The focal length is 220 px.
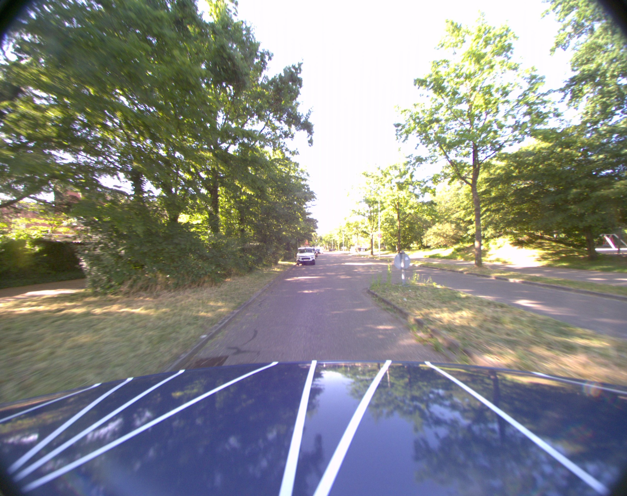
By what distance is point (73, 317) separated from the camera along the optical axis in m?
5.10

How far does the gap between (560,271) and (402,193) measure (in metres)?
13.2

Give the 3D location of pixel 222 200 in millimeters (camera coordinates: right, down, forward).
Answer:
(-6069, -3266, 14470)

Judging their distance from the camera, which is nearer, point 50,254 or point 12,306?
point 12,306

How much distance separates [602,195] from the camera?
10049mm

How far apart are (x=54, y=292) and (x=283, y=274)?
999 cm

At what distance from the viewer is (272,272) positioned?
14.6 metres

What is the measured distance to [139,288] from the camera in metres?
6.60

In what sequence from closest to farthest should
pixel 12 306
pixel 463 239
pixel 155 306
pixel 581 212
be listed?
pixel 155 306
pixel 12 306
pixel 581 212
pixel 463 239

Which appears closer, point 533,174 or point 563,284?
point 563,284

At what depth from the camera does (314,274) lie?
1402 centimetres

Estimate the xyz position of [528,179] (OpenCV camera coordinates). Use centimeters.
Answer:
(1233, -408, 1269)

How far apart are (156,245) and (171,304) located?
1.86 meters

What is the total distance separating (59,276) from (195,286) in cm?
1059

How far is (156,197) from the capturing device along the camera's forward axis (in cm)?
684

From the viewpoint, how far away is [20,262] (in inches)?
386

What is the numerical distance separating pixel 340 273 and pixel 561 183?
12.6m

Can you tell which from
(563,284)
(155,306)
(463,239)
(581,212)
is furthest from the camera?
(463,239)

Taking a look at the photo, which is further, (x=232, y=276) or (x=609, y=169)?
(x=609, y=169)

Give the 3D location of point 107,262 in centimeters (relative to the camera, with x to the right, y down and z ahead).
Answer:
(-607, 36, 646)

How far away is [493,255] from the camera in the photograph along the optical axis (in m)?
19.7

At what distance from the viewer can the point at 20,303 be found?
7116mm

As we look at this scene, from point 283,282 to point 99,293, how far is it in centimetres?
678
